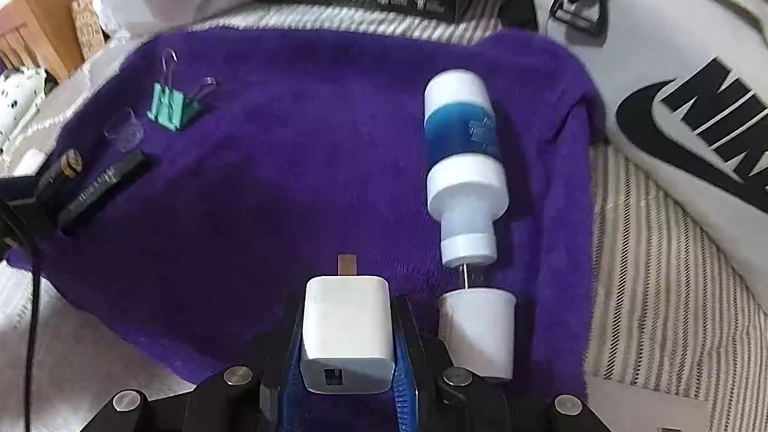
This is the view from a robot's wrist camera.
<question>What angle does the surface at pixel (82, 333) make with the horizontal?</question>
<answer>0 deg</answer>
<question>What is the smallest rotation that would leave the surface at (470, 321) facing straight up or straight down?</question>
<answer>25 deg</answer>
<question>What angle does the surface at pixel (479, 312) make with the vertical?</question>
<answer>74 deg</answer>
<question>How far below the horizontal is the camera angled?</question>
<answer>58 deg</answer>
